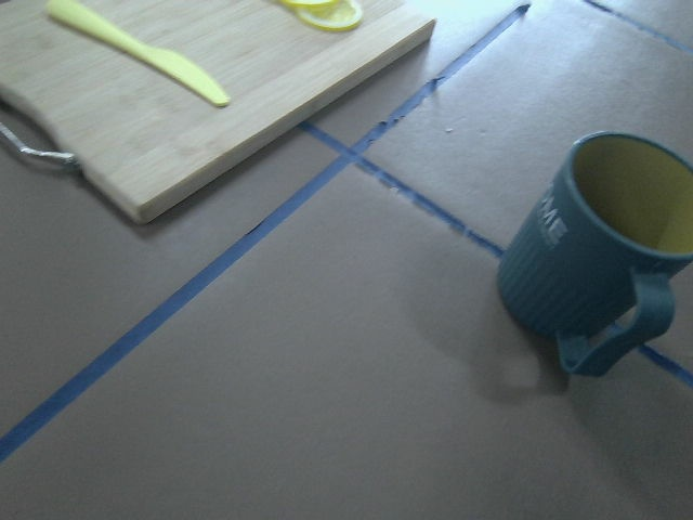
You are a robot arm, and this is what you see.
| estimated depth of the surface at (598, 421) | 28 centimetres |
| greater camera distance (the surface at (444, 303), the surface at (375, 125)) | The surface at (375, 125) |
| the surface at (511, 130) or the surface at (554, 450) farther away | The surface at (511, 130) |
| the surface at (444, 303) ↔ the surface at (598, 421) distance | 11 centimetres |
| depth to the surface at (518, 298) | 30 centimetres |
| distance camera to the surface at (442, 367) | 28 centimetres |
